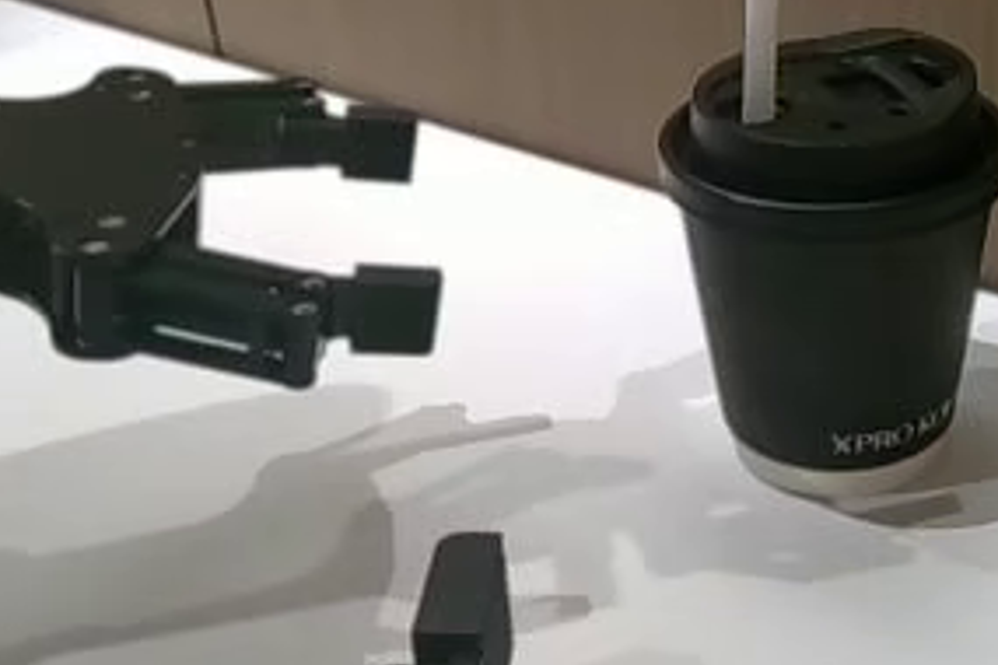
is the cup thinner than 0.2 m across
Yep.
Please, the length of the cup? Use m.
0.119 m.
